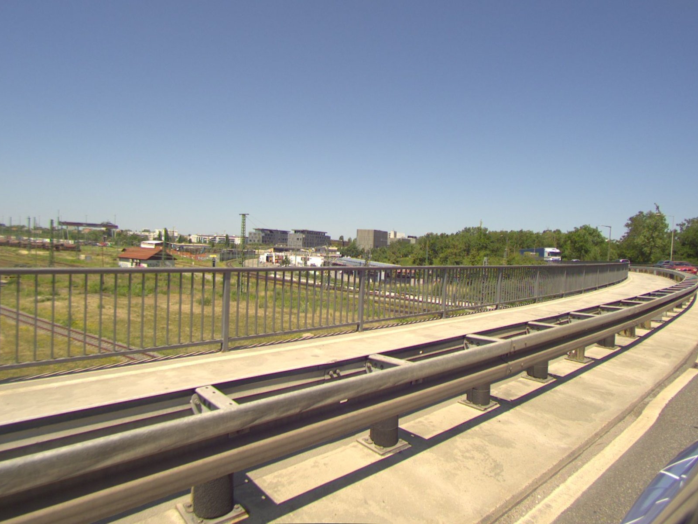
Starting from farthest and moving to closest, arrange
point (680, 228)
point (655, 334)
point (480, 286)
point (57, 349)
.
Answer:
point (680, 228)
point (57, 349)
point (480, 286)
point (655, 334)

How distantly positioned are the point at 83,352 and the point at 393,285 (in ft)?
119

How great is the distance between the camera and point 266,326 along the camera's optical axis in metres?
49.1

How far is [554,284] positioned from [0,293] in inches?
2951

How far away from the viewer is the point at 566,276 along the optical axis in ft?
44.9

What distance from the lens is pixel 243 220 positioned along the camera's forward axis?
2871 inches

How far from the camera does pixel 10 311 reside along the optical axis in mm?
52246

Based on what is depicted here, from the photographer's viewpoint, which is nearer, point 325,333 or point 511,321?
point 511,321

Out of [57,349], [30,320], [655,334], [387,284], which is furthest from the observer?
[30,320]

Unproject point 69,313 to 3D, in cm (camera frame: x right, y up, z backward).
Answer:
(-3078, -540, -4611)

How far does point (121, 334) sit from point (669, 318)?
4397cm

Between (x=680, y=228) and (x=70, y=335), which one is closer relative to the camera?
(x=70, y=335)

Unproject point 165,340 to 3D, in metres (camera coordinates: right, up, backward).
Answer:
(-17.27, -7.13, -40.06)

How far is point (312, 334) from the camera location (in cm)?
4387

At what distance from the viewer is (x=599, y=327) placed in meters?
5.46

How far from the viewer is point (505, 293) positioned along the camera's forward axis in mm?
10327

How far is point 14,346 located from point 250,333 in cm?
2049

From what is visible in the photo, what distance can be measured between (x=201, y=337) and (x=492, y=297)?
1436 inches

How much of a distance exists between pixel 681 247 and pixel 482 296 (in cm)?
8214

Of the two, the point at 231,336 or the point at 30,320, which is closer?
the point at 231,336

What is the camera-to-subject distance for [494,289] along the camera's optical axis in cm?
996

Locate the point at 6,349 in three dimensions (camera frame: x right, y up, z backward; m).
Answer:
(-27.55, -6.80, -33.49)

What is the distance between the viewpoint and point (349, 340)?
44.5 m
